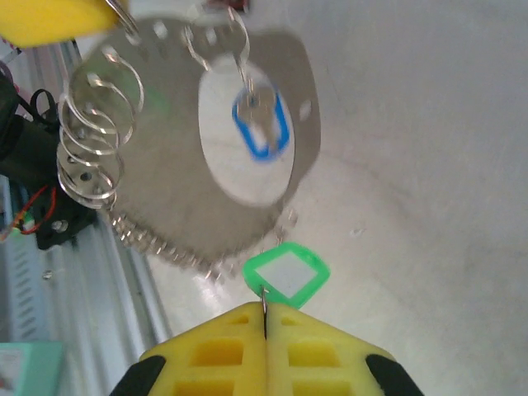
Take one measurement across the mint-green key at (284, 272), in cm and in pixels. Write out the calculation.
Real size ≈ 2.1 cm
Edges: (264, 252), (310, 298)
Size in pixels = √((310 - 264)² + (298 - 252)²) = 65 px
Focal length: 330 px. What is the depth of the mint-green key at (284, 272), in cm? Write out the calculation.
Distance from the camera = focal length · real size / size in pixels = 330 · 2.1 / 65 = 10.7 cm
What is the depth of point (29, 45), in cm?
9.2
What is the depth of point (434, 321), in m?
0.199
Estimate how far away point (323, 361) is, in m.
0.072
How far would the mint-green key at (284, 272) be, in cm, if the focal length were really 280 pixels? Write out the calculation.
Distance from the camera = focal length · real size / size in pixels = 280 · 2.1 / 65 = 9.0 cm
